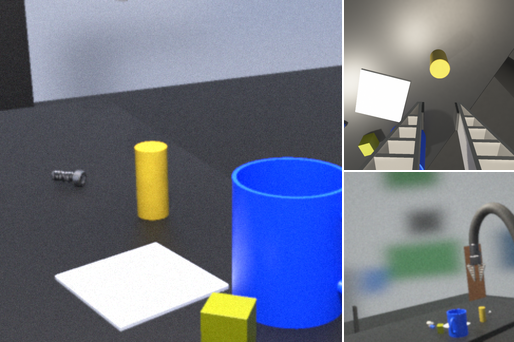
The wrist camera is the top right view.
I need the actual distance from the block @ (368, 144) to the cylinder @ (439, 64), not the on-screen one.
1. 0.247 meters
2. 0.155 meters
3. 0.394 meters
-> 1.
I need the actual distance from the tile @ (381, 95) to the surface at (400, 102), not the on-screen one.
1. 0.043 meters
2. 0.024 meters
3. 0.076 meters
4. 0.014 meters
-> 1.
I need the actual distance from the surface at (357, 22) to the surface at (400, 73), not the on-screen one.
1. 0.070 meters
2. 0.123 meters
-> 2.
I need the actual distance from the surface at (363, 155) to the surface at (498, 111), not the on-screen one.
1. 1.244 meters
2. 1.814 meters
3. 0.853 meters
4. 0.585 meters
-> 1.
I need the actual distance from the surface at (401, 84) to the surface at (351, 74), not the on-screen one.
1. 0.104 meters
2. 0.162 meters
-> 1.
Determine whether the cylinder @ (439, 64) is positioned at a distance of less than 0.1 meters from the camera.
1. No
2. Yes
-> 1.
